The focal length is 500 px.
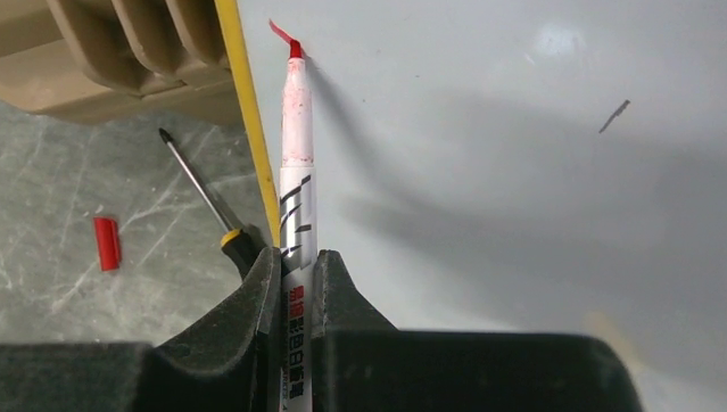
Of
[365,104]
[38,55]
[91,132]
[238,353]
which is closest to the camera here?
[238,353]

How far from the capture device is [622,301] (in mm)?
184

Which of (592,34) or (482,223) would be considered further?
(482,223)

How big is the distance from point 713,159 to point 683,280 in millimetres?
56

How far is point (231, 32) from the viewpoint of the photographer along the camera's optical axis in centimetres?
13.1

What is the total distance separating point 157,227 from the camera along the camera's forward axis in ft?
1.183

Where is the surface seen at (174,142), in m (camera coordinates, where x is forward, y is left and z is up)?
(0.359, 0.142, 0.047)

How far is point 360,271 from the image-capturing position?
22.6 centimetres

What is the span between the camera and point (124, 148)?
36.7 cm

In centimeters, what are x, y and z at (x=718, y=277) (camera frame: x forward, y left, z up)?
(15.7, -10.7, -2.1)

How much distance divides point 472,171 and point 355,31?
57 millimetres

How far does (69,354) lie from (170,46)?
0.471 ft

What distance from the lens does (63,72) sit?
6.47 inches

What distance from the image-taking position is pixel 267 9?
0.410ft

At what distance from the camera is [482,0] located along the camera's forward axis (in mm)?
107

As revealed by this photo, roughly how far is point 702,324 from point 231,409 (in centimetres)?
17.9

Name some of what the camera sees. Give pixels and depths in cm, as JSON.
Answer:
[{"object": "white marker", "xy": [296, 157], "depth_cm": 13.0}, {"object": "short red stroke", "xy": [282, 32], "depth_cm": 12.9}]

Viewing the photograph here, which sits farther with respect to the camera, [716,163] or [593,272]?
[593,272]
